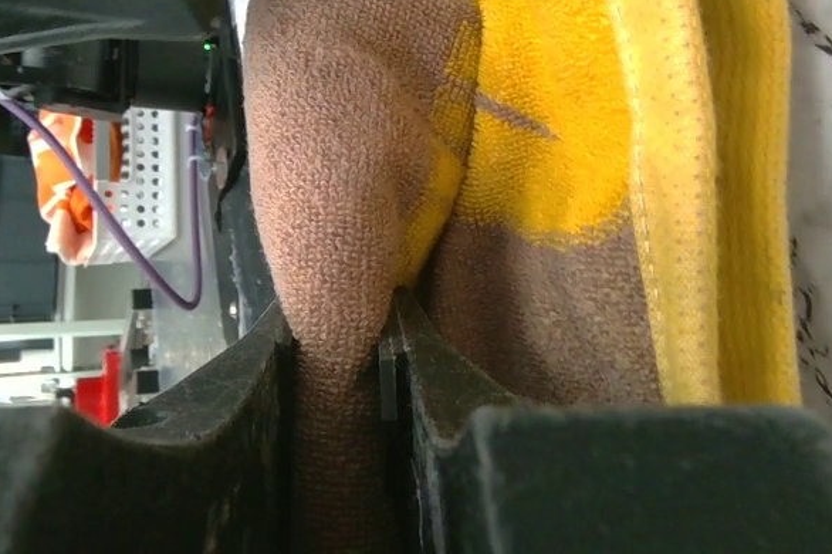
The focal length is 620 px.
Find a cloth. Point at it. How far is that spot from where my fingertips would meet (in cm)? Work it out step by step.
Where the fingertips would meet: at (348, 293), depth ≈ 14.9 cm
Cloth: at (516, 127), depth ≈ 12.1 cm
Forward = object depth − fingertip depth = 12.1 − 14.9 = -2.8 cm
Right of the fingertips ≈ 3.4 cm
Down from the fingertips ≈ -3.6 cm
Distance = √(forward² + right² + down²) = √((-2.8)² + 3.4² + (-3.6)²) = 5.7 cm
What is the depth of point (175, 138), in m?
0.666
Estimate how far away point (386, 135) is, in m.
0.118
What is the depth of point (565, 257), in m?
0.107
